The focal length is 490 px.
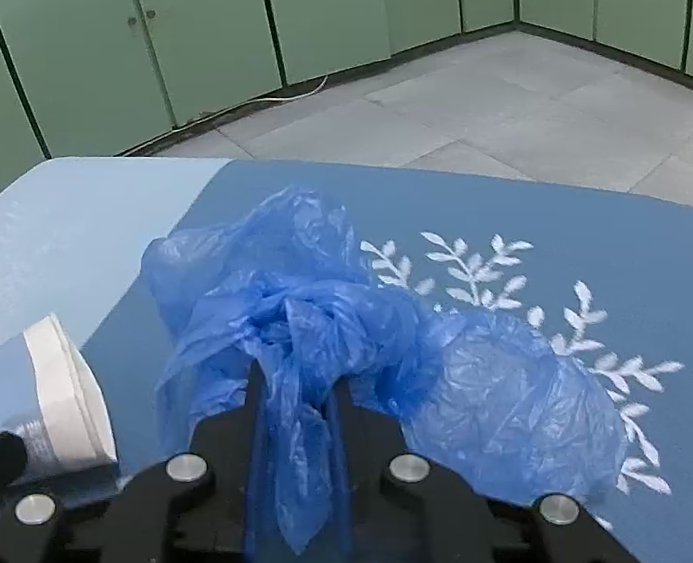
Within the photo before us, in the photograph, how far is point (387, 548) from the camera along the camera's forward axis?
0.067 m

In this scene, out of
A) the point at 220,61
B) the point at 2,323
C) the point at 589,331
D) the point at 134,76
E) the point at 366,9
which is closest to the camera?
the point at 589,331

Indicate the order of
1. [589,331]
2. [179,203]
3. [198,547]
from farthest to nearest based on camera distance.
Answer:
[179,203], [589,331], [198,547]

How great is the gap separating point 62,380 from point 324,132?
4.625 ft

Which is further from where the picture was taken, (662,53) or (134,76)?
(662,53)

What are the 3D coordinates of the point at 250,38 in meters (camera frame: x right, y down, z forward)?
(-0.312, -0.816, 1.479)

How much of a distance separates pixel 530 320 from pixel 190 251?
14.9 centimetres

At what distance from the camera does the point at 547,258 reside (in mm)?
237

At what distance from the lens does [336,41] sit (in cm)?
165.2

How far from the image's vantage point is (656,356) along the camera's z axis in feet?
0.599

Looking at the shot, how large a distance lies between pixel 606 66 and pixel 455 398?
212.1cm

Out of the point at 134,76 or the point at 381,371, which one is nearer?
the point at 381,371

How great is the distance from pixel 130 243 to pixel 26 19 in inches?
50.73

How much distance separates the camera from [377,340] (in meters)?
0.130

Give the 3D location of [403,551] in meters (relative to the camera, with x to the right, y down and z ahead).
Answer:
(0.010, 0.041, 0.067)

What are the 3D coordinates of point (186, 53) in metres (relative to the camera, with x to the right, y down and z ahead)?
(-0.503, -0.732, 1.383)

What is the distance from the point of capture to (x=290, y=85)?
1680mm

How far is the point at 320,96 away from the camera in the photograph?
1702 millimetres

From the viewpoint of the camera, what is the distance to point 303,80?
5.514 ft

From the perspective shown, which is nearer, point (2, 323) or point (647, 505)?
point (647, 505)

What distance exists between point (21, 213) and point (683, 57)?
7.156 feet

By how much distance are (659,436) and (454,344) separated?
0.097m

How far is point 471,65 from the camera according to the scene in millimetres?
1790
